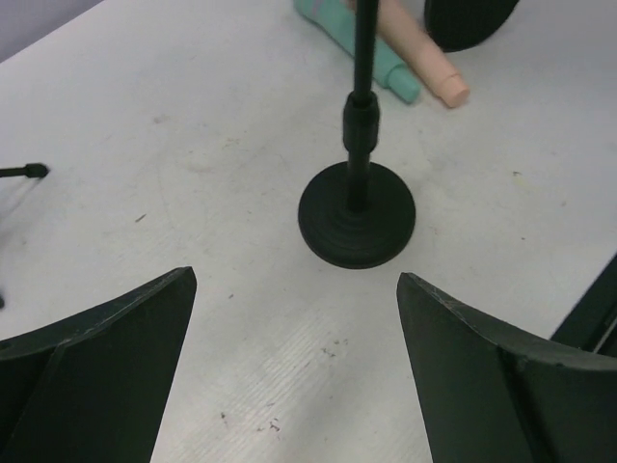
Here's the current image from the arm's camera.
In the actual world, the spot at pixel (416, 117) is how far from the spot at pixel (22, 285)?
a: 0.434 m
b: 0.222 m
c: 0.846 m
d: 1.650 m
a
please estimate depth for the spot at pixel (41, 31)
a: 0.268 m
b: 2.072 m
c: 1.048 m
d: 0.530 m
d
please estimate depth for the spot at pixel (480, 140)
a: 0.177 m
b: 0.383 m
c: 1.791 m
d: 0.828 m
b
Please tell me the depth of the spot at pixel (405, 60) as seen from the camera.
a: 0.226 m
b: 0.428 m
c: 0.810 m
b
The spot at pixel (494, 98) from the spot at pixel (392, 75), distance?
a: 0.057 m
b: 0.080 m
c: 0.040 m
d: 0.112 m
d
Please tell me the depth of the spot at pixel (494, 98) as seen from the camera.
a: 0.403 m
b: 0.747 m
c: 2.559 m
d: 1.382 m
a
Please tell me the depth of the spot at pixel (392, 75) as seen from the camera.
a: 0.695 m
b: 0.230 m
c: 0.400 m
c
